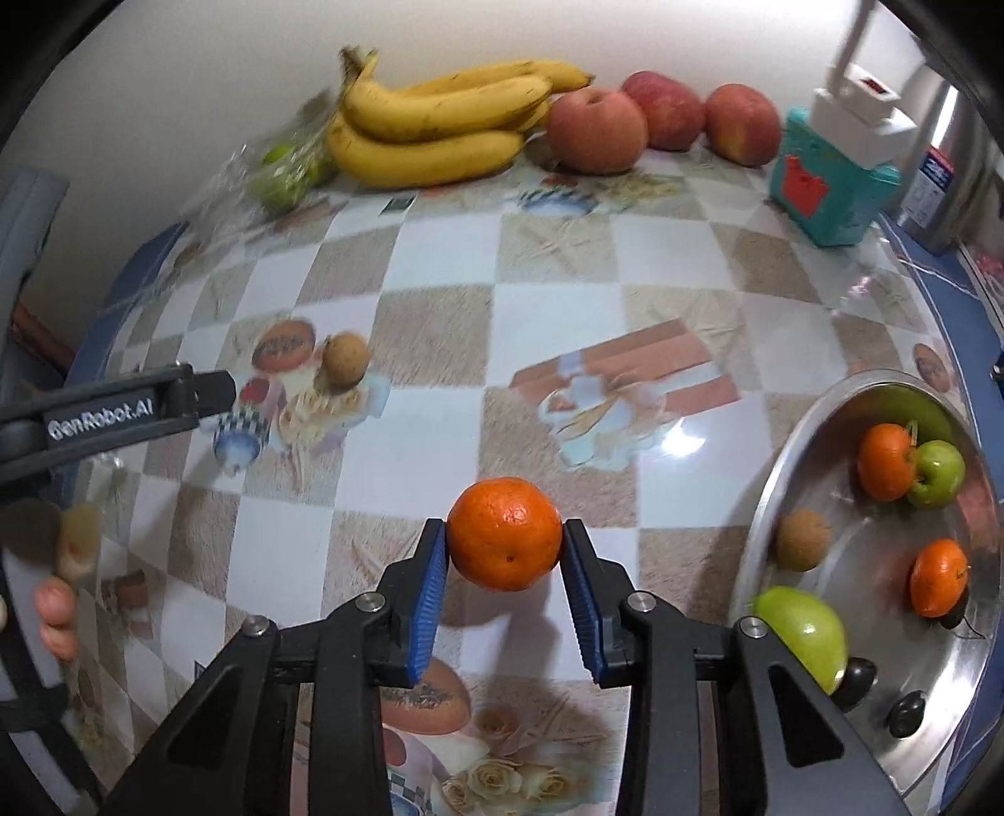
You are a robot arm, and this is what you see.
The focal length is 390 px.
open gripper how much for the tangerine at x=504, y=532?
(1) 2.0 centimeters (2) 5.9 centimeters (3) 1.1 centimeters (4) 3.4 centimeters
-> (4)
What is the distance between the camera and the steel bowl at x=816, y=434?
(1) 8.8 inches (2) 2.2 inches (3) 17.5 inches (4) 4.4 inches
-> (4)
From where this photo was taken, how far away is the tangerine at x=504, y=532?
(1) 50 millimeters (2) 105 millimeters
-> (2)
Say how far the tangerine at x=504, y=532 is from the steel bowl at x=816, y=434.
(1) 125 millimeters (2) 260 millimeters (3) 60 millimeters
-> (1)
